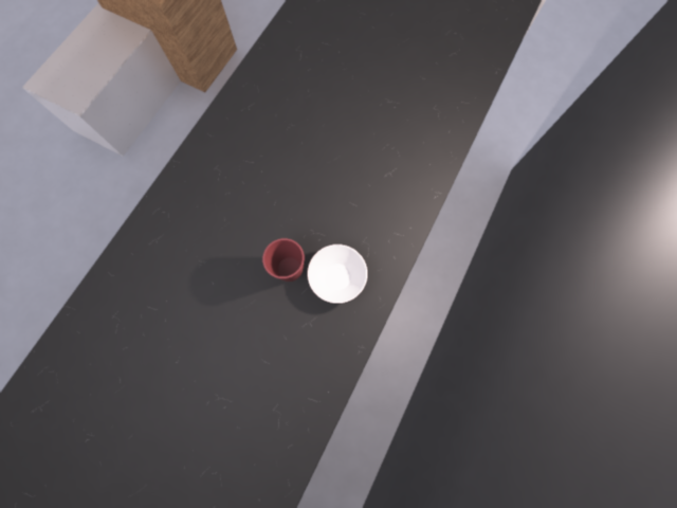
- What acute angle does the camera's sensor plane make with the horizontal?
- 16 deg
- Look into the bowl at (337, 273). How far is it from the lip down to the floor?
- 3.6 cm
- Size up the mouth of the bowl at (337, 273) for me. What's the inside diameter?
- 12.0 cm
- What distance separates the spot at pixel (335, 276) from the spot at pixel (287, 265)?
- 11.0 cm
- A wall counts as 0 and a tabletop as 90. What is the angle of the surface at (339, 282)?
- 90 deg
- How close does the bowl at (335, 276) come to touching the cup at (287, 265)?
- 1.2 cm
